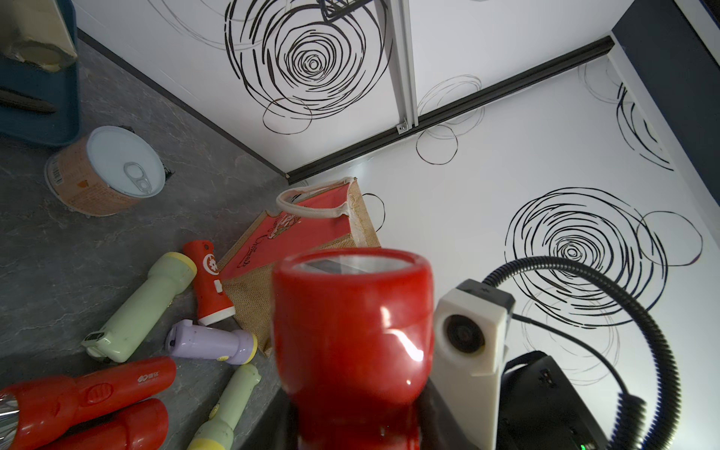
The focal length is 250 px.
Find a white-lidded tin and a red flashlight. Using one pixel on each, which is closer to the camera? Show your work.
White-lidded tin: pixel (103, 172), depth: about 24.7 cm
Red flashlight: pixel (216, 308), depth: about 35.2 cm
Depths: 24.7 < 35.2
Answer: white-lidded tin
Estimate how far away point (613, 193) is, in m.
0.613
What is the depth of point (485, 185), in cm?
69.2
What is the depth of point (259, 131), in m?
0.628
